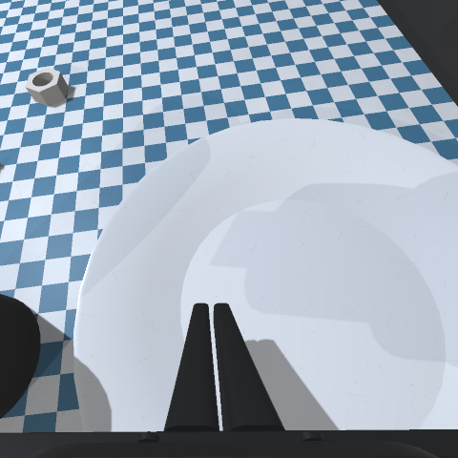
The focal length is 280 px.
Query: What's the sideways correction so the jaws line up with the nut? Tell me briefly.
Result: 11.8 centimetres left, roughly.
Query: What would it take, sideways and vertically, for the arm to point at pixel (x=52, y=33)? Tell me briefly.
Result: Go 14.4 centimetres left and 12.2 centimetres up.
Query: How far should you strafe to line up with the plate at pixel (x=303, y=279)? Tell me briefly.
Result: It comes to 5.1 centimetres right.
Query: Which way is pixel (x=382, y=52), left or right of the gripper jaws? Tell me briefly.
Result: Hmm, right.
